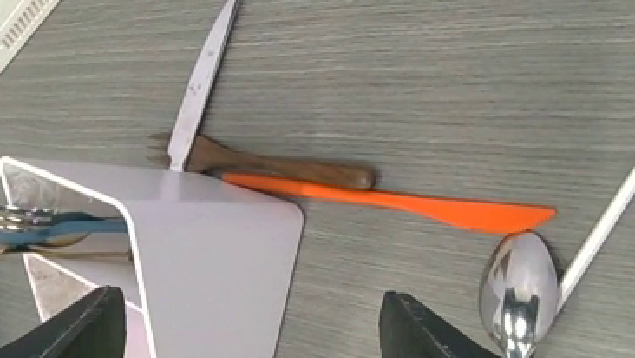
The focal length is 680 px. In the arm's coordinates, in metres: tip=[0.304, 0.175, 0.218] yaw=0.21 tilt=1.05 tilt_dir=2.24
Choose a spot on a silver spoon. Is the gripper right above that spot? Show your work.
Silver spoon: at (519, 298)
Going straight down, the gripper lands at: (526, 266)
Offset right in the image ≈ -0.002 m
Offset up in the image ≈ -0.014 m
Image right, in the arm's axes = (cos(yaw), sin(yaw)) = (cos(0.21), sin(0.21)) = (0.978, 0.208)
Image up, in the arm's axes = (-sin(yaw), cos(yaw)) = (-0.208, 0.978)
Move = offset right × image right + offset up × image up = -0.002 × (0.978, 0.208) + (-0.014) × (-0.208, 0.978) = (0.001, -0.014) m
Goal = tip + move = (0.304, 0.175) + (0.001, -0.014) = (0.305, 0.161) m
Length of the move = √(0.001² + (-0.014)²) = 0.014 m
Lined up (within 0.02 m)? 0.014 < 0.02, so yes
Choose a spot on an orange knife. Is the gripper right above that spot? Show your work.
Orange knife: at (488, 218)
Going straight down, the gripper lands at: (526, 266)
Offset right in the image ≈ -0.018 m
Offset up in the image ≈ 0.022 m
Image right, in the arm's axes = (cos(yaw), sin(yaw)) = (cos(0.21), sin(0.21)) = (0.978, 0.208)
Image up, in the arm's axes = (-sin(yaw), cos(yaw)) = (-0.208, 0.978)
Move = offset right × image right + offset up × image up = -0.018 × (0.978, 0.208) + 0.022 × (-0.208, 0.978) = (-0.022, 0.018) m
Goal = tip + move = (0.304, 0.175) + (-0.022, 0.018) = (0.282, 0.193) m
Length of the move = √((-0.022)² + 0.018²) = 0.028 m
Lined up (within 0.02 m)? 0.028 ≥ 0.02, so no
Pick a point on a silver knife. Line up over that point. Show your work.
Silver knife: at (202, 79)
Going straight down, the gripper lands at: (526, 266)
Offset right in the image ≈ -0.190 m
Offset up in the image ≈ 0.109 m
Image right, in the arm's axes = (cos(yaw), sin(yaw)) = (cos(0.21), sin(0.21)) = (0.978, 0.208)
Image up, in the arm's axes = (-sin(yaw), cos(yaw)) = (-0.208, 0.978)
Move = offset right × image right + offset up × image up = -0.190 × (0.978, 0.208) + 0.109 × (-0.208, 0.978) = (-0.208, 0.067) m
Goal = tip + move = (0.304, 0.175) + (-0.208, 0.067) = (0.096, 0.242) m
Length of the move = √((-0.208)² + 0.067²) = 0.219 m
Lined up already (within 0.02 m)? 0.219 ≥ 0.02, so no
